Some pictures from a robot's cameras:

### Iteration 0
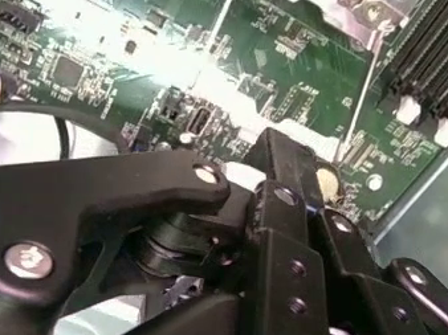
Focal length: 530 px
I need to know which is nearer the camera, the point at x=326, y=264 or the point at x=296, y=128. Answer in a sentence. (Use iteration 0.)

Measured from the camera, the closer of the point at x=326, y=264 and the point at x=296, y=128 is the point at x=326, y=264.


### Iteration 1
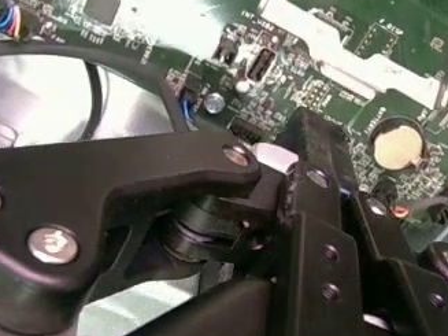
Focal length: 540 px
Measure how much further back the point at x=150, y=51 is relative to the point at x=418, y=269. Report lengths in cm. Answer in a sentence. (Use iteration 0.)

Along the depth axis, the point at x=150, y=51 lies beyond the point at x=418, y=269 by 10.5 cm.

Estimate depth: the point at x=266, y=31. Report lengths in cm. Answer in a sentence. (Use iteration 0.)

The camera sees the point at x=266, y=31 at a depth of 22.0 cm.

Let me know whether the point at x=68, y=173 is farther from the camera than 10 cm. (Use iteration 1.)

no

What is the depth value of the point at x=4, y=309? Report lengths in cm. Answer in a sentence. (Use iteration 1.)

The depth at the point at x=4, y=309 is 6.8 cm.

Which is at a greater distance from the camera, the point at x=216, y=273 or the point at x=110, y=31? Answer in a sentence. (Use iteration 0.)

Depth comparison of the point at x=216, y=273 and the point at x=110, y=31: the farther is the point at x=110, y=31.

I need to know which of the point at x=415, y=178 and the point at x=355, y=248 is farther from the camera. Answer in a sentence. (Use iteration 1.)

For the point at x=415, y=178 versus the point at x=355, y=248, the deeper object is the point at x=415, y=178.

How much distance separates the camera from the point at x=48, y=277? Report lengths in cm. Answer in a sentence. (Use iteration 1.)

Along the camera's viewing axis, the point at x=48, y=277 is 6.7 cm out.

